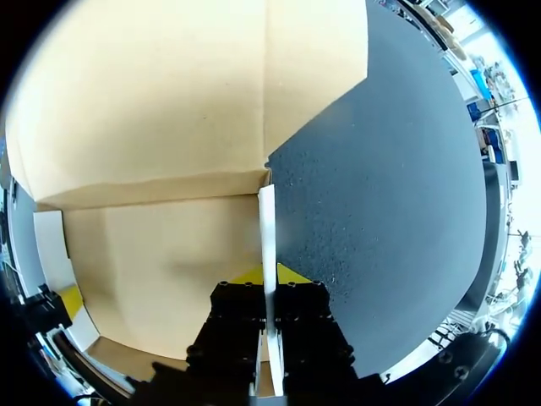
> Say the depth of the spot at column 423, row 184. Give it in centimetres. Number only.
12.6
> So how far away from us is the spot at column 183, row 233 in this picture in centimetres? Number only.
9.9
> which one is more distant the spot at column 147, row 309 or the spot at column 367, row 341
spot at column 367, row 341
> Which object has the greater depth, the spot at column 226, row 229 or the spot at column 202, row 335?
spot at column 226, row 229
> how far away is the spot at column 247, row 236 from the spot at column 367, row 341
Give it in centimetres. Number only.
16.1
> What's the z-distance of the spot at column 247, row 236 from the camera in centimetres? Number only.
10.4
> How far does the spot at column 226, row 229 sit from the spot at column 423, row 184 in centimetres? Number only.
17.8
